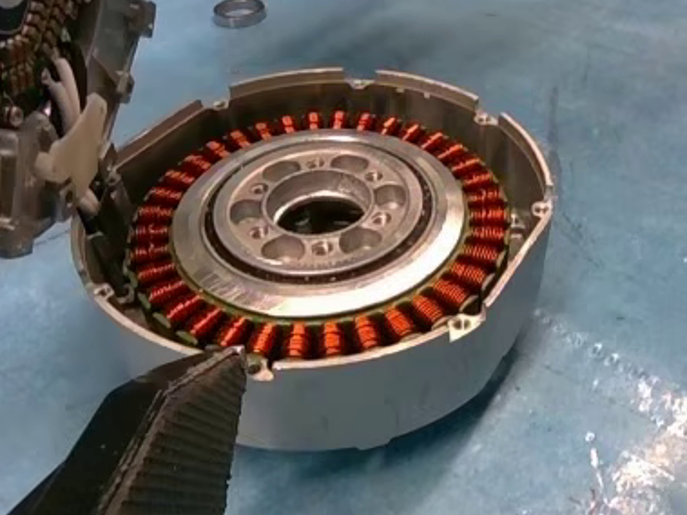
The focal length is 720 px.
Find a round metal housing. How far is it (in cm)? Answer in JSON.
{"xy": [314, 240], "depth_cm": 14.4}
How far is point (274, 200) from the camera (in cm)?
15.5
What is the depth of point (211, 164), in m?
0.167
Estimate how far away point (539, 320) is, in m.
0.172
